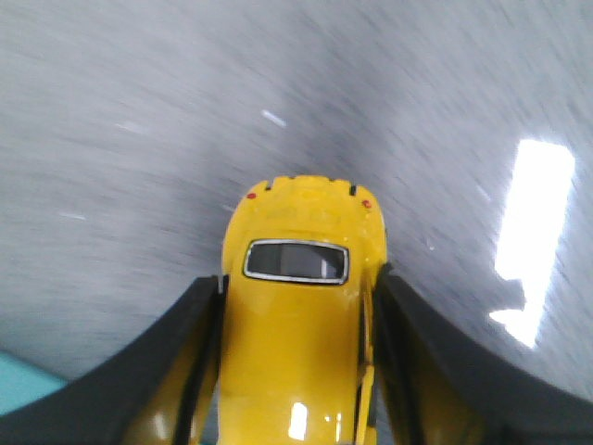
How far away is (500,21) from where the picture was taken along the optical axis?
7.64 inches

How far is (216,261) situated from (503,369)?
0.564 ft

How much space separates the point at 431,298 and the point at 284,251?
4.36 inches

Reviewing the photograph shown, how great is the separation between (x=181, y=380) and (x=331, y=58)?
16.8 centimetres

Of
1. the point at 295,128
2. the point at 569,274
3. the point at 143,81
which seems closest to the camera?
the point at 569,274

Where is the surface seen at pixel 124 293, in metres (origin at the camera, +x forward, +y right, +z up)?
(0.243, -0.092, -0.049)

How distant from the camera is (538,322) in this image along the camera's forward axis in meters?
0.189

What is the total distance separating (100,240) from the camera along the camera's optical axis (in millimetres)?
248

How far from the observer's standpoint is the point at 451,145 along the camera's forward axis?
0.200m

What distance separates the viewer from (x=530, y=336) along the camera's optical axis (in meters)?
0.190

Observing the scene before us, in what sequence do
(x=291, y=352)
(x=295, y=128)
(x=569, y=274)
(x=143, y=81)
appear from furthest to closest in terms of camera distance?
1. (x=143, y=81)
2. (x=295, y=128)
3. (x=569, y=274)
4. (x=291, y=352)

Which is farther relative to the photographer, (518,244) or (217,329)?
(518,244)

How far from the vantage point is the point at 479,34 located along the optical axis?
19.7 centimetres

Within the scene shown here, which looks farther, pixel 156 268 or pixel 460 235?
pixel 156 268

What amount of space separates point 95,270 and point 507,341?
206 mm

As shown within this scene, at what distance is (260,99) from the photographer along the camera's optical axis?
8.81 inches

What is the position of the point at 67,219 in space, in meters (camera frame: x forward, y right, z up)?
(0.254, -0.127, -0.010)

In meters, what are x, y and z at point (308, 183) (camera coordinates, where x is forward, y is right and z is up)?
(0.132, 0.003, 0.005)

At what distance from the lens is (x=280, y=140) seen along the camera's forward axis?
22.1 cm

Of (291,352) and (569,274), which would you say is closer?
(291,352)

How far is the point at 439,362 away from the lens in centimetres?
7.7

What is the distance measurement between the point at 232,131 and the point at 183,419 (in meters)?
0.160
